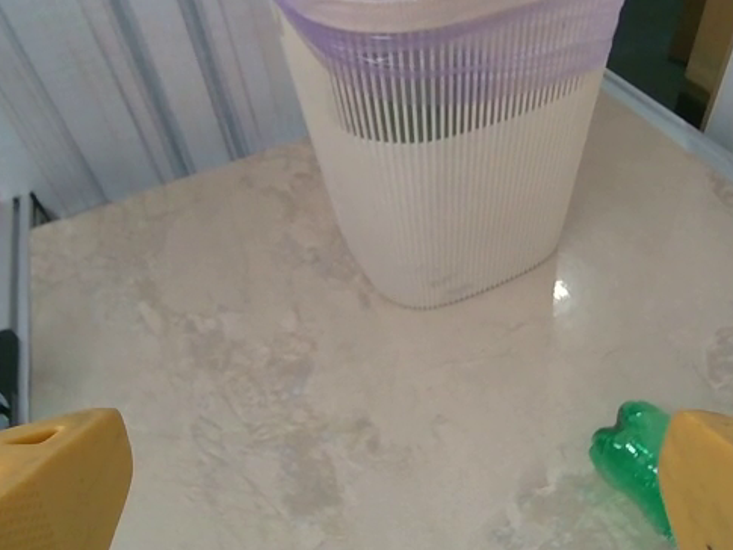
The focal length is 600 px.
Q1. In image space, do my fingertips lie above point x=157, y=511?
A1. Yep.

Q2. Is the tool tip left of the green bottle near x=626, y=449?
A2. yep

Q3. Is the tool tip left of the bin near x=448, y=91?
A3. yep

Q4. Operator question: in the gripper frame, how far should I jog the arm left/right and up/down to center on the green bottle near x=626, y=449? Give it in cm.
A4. It's 15.1 cm right and 23.3 cm down.

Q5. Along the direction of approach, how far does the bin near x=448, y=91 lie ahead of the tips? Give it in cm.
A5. 29.4 cm ahead.

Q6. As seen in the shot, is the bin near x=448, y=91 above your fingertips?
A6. Yep.

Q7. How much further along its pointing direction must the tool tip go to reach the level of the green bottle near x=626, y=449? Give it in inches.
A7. Roughly 8.3 in.

